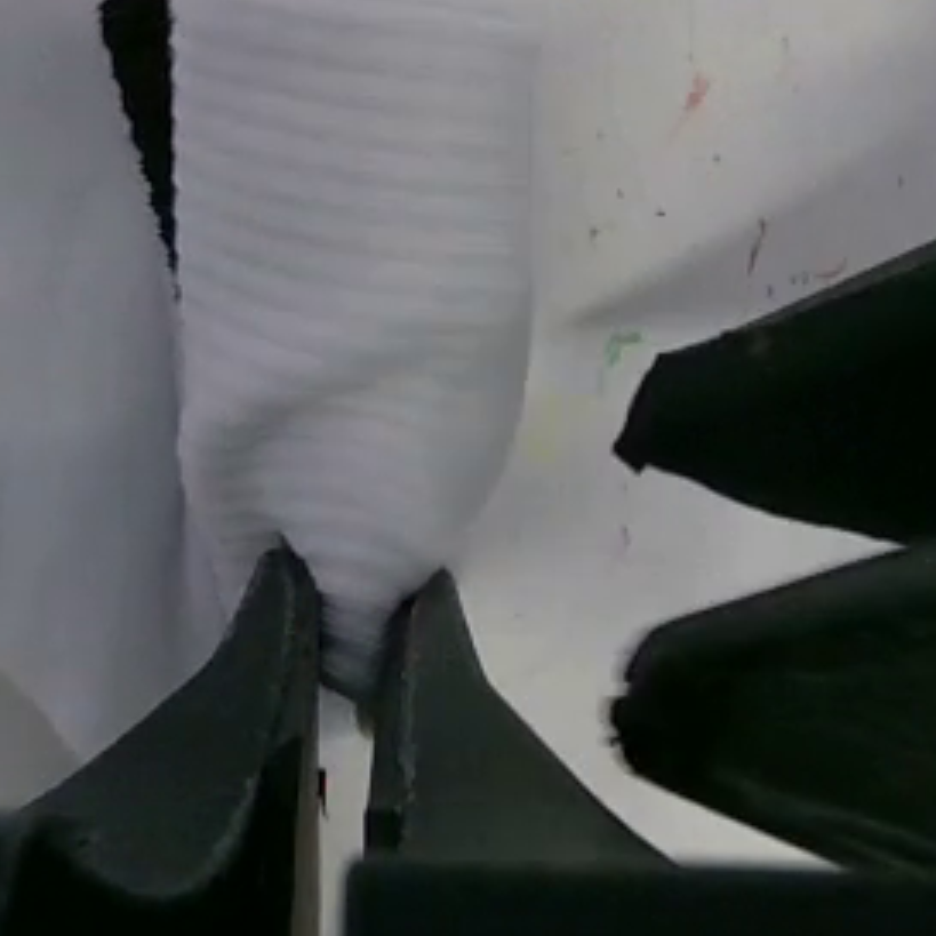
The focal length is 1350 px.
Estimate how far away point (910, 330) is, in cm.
15.1
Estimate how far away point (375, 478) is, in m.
0.135
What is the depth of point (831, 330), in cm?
15.3
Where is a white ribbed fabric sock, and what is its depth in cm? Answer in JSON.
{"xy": [351, 104], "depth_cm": 12.7}
